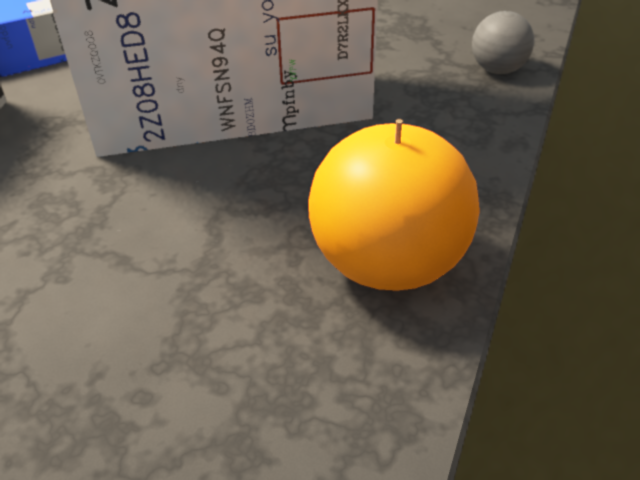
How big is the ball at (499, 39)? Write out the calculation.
True span ≈ 3.8 cm
Endpoints: (482, 21), (523, 63)
Span in the image = √((523 − 482)² + (63 − 21)²) = 59 px
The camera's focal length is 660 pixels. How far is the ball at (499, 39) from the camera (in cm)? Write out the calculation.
Distance = focal length × true span / span in the image = 660 × 3.8 / 59 = 42.5 cm
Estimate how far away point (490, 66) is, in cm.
43.3
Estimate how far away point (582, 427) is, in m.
1.054
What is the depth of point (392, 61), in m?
0.463
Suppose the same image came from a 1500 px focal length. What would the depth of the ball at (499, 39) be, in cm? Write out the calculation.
Distance = focal length × true span / span in the image = 1500 × 3.8 / 59 = 96.6 cm
